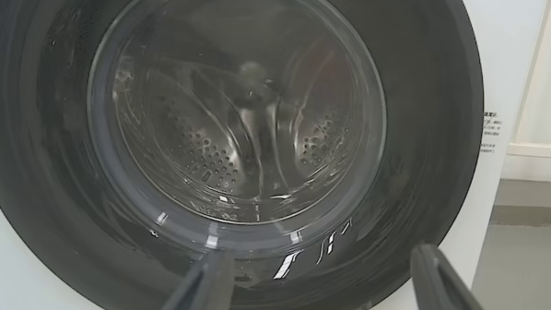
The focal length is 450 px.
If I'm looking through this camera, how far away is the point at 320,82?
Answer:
47.3 centimeters
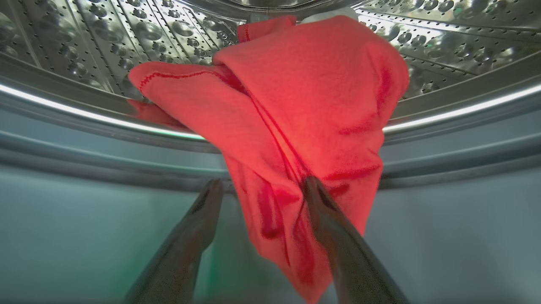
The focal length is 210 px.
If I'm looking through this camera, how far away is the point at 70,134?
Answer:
11.3 centimeters
